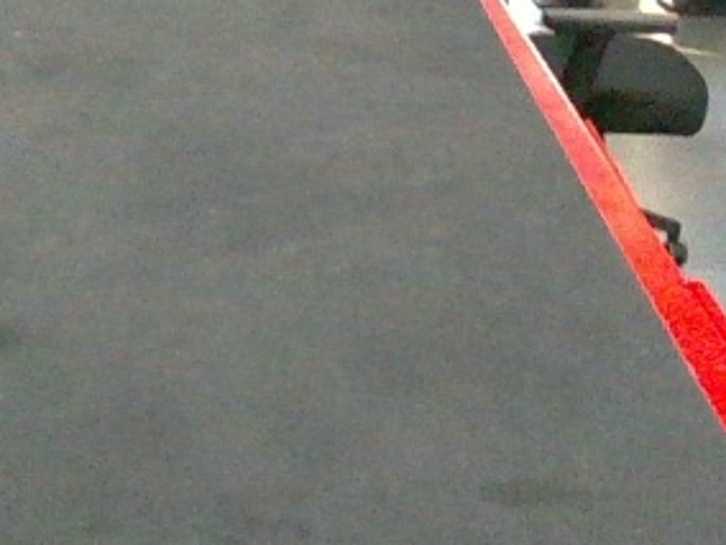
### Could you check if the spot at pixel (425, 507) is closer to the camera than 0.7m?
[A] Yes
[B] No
A

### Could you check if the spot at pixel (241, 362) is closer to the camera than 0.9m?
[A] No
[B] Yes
B

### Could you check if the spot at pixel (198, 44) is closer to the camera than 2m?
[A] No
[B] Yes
B

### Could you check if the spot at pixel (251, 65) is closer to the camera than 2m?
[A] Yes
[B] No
A

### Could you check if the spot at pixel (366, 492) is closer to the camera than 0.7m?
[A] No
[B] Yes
B

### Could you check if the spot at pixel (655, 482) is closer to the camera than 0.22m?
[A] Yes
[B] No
B

